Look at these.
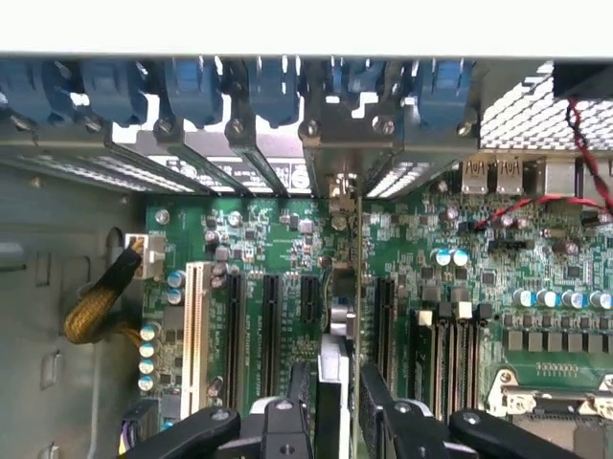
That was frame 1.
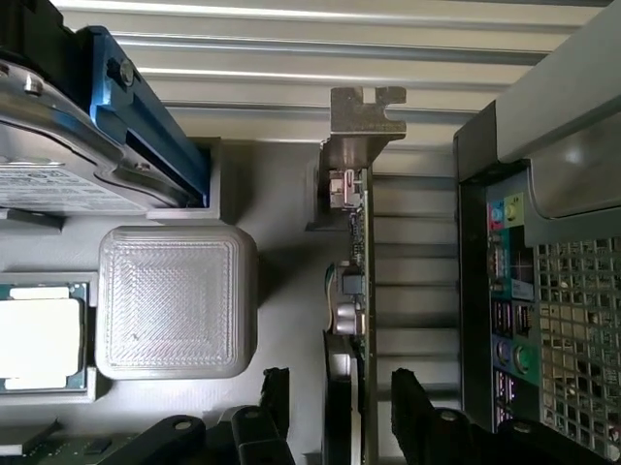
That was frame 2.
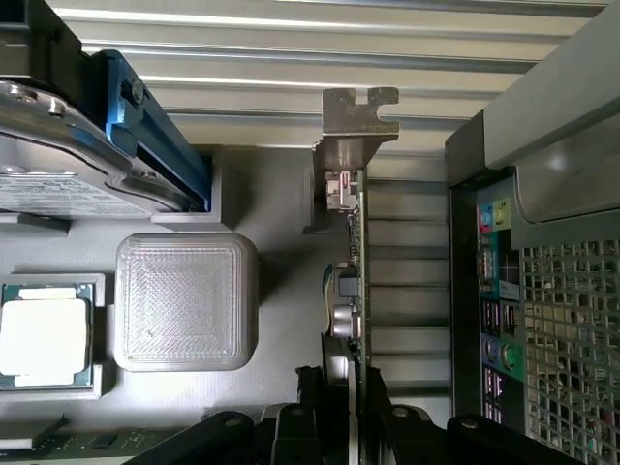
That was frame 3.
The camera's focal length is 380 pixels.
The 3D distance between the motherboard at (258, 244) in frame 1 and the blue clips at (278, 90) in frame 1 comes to thirteen centimetres.
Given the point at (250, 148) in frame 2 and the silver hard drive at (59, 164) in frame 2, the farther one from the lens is the point at (250, 148) in frame 2.
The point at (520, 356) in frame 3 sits seventeen centimetres from the camera.
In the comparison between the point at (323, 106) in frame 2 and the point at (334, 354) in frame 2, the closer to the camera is the point at (334, 354) in frame 2.
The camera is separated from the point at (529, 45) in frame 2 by twenty-three centimetres.
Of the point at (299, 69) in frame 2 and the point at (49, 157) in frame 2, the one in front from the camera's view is the point at (49, 157) in frame 2.
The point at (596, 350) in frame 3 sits thirteen centimetres from the camera.
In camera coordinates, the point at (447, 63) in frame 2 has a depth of twenty-three centimetres.
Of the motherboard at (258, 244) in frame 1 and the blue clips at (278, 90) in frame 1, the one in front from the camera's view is the blue clips.
